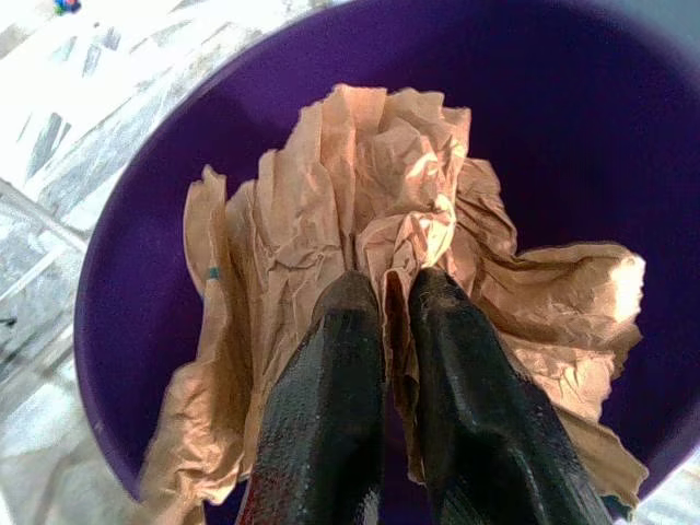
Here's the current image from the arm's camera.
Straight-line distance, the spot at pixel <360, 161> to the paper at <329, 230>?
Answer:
0.9 inches
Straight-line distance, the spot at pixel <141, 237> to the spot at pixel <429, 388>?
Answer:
9.7 inches
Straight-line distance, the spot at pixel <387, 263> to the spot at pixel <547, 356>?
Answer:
1.9 inches
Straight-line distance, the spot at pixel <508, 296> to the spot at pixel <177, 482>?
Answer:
3.6 inches
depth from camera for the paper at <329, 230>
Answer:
4.7 inches
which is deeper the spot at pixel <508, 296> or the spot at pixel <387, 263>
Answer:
the spot at pixel <508, 296>
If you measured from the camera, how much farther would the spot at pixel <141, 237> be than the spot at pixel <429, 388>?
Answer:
7.8 inches
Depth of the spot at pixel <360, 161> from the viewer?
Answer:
5.0 inches
